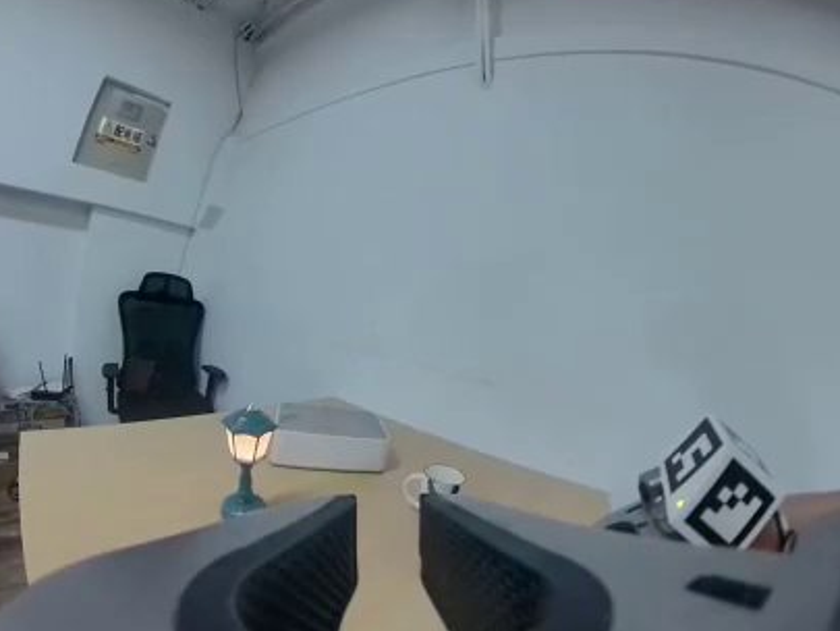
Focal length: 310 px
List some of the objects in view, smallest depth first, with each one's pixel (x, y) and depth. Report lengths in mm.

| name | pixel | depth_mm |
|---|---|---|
| teal lantern lamp | [249, 430] | 416 |
| white cup | [444, 480] | 513 |
| white box | [308, 434] | 632 |
| black office chair | [162, 320] | 1644 |

